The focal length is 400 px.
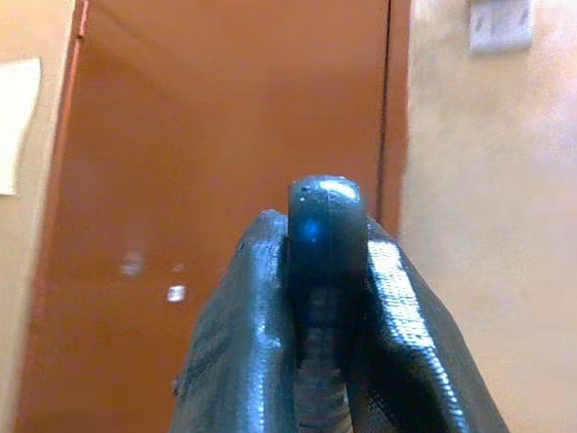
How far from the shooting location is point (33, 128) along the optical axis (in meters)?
0.95

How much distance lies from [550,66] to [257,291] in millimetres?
684

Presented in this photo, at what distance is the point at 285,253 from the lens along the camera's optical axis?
7.0 centimetres

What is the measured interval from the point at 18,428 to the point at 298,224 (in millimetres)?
1195

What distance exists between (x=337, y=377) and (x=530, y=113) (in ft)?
2.12

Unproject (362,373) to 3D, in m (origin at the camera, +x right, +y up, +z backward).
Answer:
(0.012, -0.026, -0.067)

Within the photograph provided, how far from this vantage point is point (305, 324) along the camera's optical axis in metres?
0.07

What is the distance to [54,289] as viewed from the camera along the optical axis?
0.91 m

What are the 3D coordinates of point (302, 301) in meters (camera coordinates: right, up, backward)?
(0.002, -0.014, -0.066)

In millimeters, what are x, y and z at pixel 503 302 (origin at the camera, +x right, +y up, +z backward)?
(318, -126, -592)

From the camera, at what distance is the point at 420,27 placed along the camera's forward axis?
67.1 cm

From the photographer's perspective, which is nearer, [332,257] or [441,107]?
[332,257]

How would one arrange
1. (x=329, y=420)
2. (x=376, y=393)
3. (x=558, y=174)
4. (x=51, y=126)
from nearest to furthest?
(x=376, y=393), (x=329, y=420), (x=558, y=174), (x=51, y=126)

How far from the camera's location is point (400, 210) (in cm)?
60.3

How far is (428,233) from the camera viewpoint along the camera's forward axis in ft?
2.09

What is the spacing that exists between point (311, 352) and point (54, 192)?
1.02m

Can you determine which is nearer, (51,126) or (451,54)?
(451,54)

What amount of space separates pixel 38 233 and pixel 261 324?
41.68 inches

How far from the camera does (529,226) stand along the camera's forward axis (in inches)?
22.92

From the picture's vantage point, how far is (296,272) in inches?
2.56

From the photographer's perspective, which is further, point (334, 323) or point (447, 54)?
point (447, 54)

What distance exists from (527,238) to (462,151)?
161 mm

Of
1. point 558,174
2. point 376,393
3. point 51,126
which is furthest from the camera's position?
point 51,126
